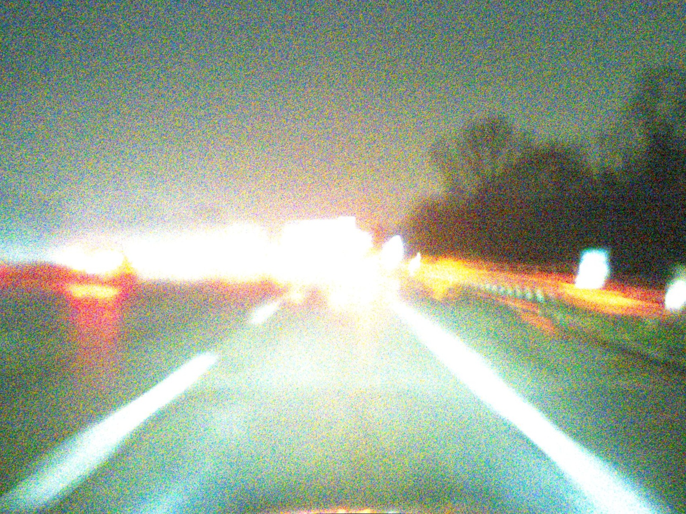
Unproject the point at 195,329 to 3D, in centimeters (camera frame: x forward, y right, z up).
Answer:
(1434, -303, -143)

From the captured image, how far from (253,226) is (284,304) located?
34.6m

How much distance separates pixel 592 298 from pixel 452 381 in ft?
34.5

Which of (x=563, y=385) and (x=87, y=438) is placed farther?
(x=563, y=385)

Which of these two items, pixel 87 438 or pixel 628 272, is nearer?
pixel 87 438

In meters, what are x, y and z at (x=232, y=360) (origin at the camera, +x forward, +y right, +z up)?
(10.23, -1.63, -1.45)

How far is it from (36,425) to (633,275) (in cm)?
1516

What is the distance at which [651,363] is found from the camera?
10.6 meters

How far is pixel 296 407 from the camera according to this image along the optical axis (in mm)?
7153

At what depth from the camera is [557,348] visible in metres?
12.1

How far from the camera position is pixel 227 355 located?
10.7 metres

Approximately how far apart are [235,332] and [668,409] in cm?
894

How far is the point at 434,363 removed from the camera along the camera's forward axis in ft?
32.7

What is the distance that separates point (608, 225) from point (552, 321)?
2.83 m

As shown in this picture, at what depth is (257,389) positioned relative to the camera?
26.9 ft

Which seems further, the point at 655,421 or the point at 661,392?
the point at 661,392

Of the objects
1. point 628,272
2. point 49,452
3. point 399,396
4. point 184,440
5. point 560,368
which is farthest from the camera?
point 628,272

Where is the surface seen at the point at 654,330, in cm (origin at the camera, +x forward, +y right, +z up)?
(1356, 617, -138)

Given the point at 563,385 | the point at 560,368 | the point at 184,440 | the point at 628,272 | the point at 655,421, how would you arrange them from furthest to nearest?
1. the point at 628,272
2. the point at 560,368
3. the point at 563,385
4. the point at 655,421
5. the point at 184,440

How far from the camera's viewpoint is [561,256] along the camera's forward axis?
18071 millimetres

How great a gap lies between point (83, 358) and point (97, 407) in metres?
3.42

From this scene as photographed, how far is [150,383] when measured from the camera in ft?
27.1

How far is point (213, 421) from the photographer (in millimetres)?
6536
